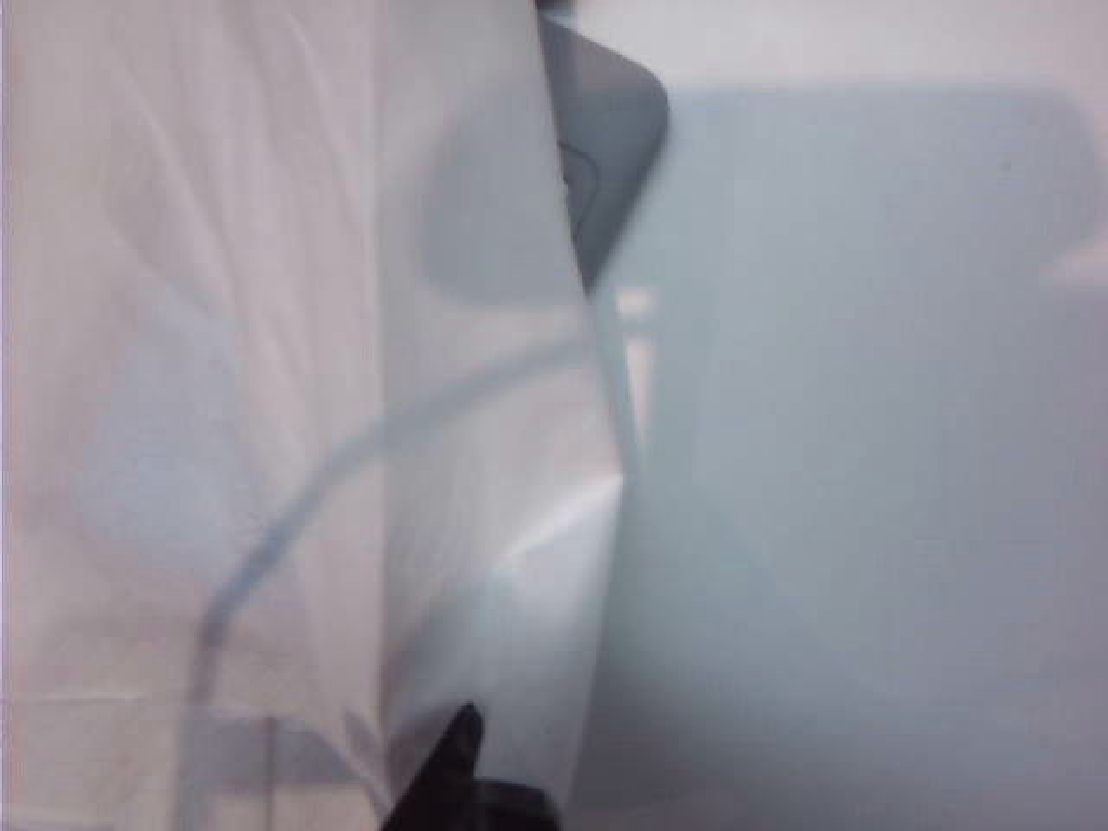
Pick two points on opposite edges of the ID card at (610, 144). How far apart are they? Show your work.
True size ≈ 1.6 cm
Edge pixels: (561, 152), (665, 136)
Size in pixels = √((665 − 561)² + (152 − 136)²) = 105 px
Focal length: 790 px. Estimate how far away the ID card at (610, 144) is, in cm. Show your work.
Distance from the camera = focal length × true size / size in pixels = 790 × 1.6 / 105 = 12.0 cm
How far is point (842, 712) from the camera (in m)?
0.129
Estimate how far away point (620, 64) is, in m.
0.121
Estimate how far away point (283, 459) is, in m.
0.128
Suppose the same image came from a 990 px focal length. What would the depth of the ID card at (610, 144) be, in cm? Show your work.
Distance from the camera = focal length × true size / size in pixels = 990 × 1.6 / 105 = 15.1 cm
